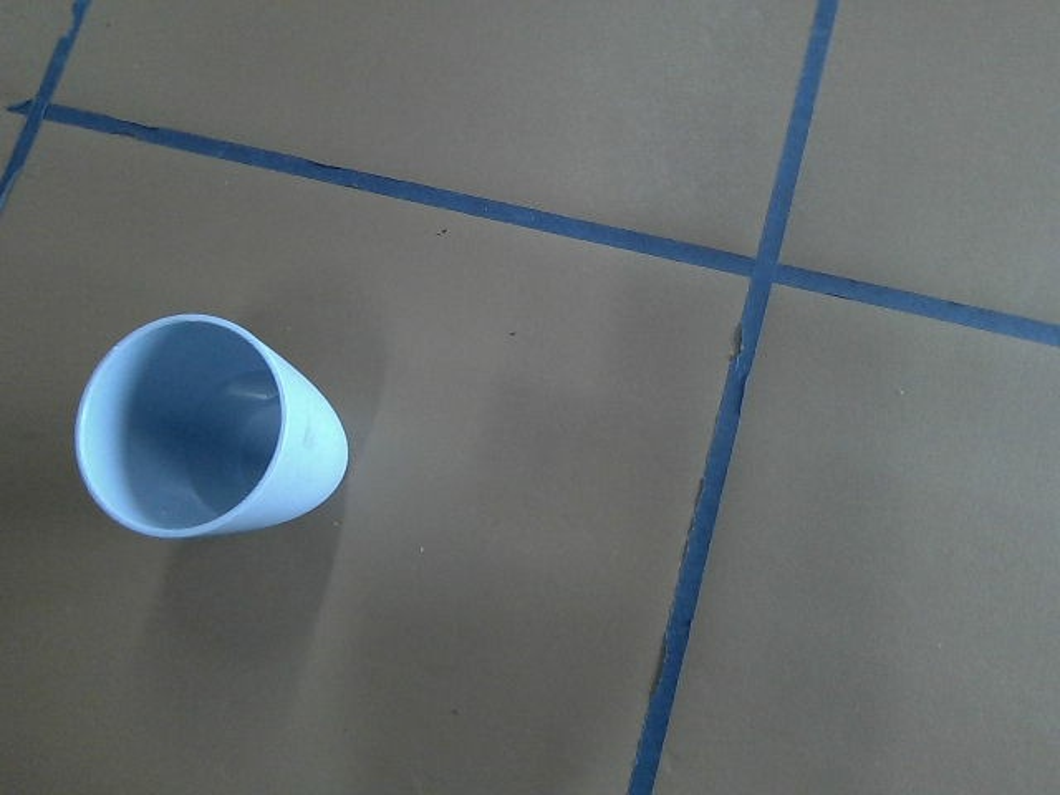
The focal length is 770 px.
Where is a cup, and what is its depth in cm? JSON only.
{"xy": [204, 438], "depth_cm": 34.9}
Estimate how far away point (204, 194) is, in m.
0.40
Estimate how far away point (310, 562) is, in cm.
36.3
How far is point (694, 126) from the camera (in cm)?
38.8
